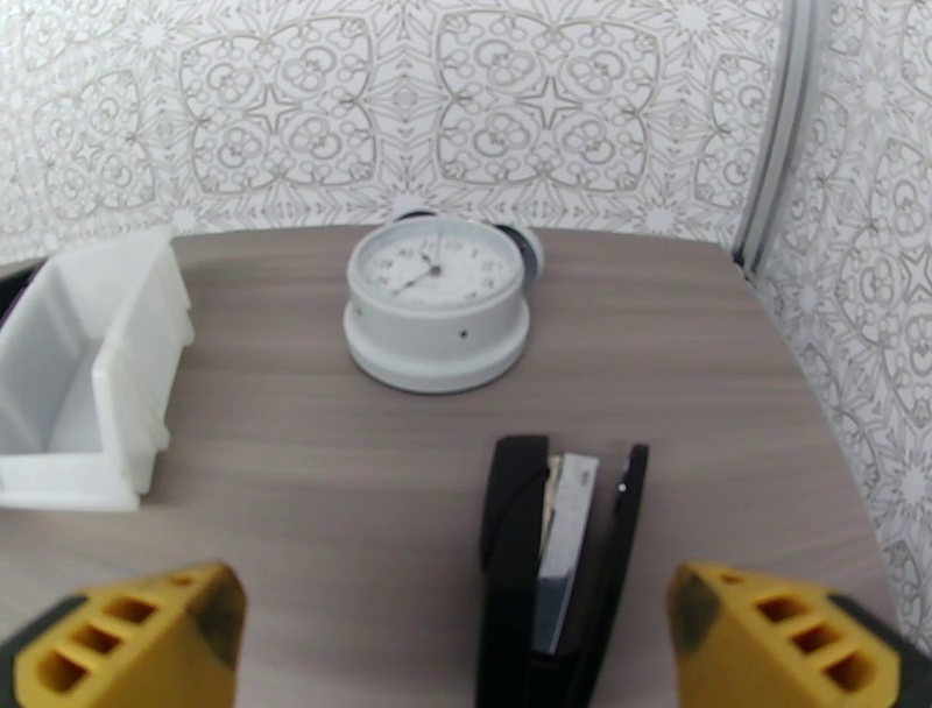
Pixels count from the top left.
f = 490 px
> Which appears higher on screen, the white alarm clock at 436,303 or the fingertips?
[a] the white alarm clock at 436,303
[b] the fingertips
a
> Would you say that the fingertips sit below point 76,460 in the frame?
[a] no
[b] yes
b
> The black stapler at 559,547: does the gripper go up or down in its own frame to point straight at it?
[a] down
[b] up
a
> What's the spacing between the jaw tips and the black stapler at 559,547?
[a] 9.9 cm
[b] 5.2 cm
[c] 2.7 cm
a
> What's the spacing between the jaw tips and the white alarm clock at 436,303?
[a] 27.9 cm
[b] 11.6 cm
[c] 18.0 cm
c
